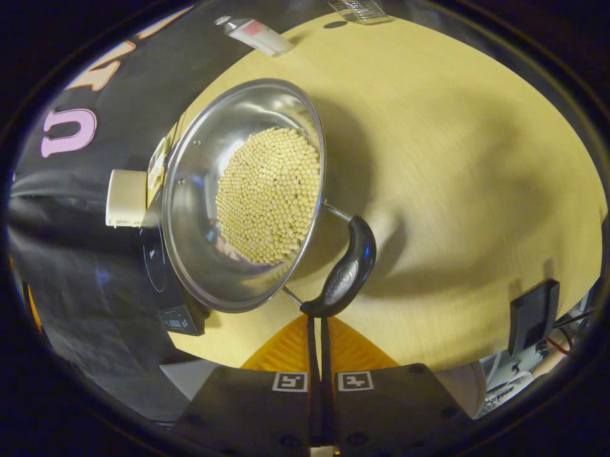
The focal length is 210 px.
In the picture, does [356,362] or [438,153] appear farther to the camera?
[438,153]

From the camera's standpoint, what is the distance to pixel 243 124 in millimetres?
237

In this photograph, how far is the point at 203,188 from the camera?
0.28 meters

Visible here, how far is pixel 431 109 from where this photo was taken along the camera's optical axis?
142 millimetres

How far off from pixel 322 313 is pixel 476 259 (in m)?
0.14

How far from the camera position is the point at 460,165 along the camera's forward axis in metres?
0.13

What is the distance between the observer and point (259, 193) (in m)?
0.25

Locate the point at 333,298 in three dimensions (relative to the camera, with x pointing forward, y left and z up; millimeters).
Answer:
(113, -16, -47)

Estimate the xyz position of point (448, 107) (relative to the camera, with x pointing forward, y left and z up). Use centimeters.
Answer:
(13.1, -14.3, 14.2)

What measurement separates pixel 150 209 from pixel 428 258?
0.57 meters

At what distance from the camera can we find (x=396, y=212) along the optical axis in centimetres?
16.9

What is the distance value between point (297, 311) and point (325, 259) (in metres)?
0.09

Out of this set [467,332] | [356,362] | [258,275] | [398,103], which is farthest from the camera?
[258,275]

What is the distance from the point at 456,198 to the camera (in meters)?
0.14

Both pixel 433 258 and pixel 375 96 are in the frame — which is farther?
pixel 375 96

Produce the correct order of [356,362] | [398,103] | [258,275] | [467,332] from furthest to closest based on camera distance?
1. [258,275]
2. [398,103]
3. [467,332]
4. [356,362]

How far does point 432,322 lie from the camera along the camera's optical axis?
143 millimetres

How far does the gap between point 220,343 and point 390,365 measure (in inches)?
16.29

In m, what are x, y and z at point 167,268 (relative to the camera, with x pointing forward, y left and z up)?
(0.340, 0.282, -0.090)

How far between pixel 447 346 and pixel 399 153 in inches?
8.69

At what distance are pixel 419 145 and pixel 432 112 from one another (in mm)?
50

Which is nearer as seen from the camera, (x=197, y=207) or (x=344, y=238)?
(x=344, y=238)

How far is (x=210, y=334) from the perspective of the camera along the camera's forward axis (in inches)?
14.50
